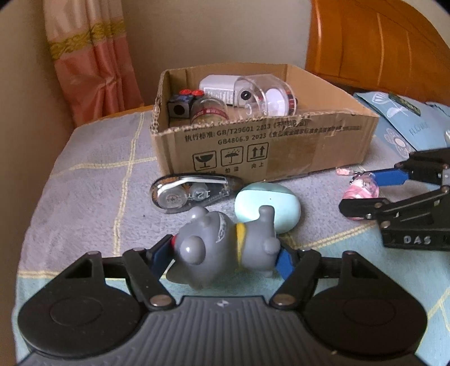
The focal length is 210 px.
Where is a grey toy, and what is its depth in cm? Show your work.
Pixel: (211, 245)
Edges: (173, 248), (280, 246)
Span in the image = sqrt((280 - 173)^2 + (248 - 246)^2) = 107 px
Physical span ≈ 6.2 cm
Distance = focal length * physical span / span in the image = 210 * 6.2 / 107 = 12.2 cm
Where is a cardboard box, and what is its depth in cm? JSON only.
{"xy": [330, 131], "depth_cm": 18.4}
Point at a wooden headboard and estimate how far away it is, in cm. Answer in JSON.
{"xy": [374, 45], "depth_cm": 55.2}
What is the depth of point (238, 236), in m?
0.124
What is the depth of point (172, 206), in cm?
18.4
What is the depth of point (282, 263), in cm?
10.9
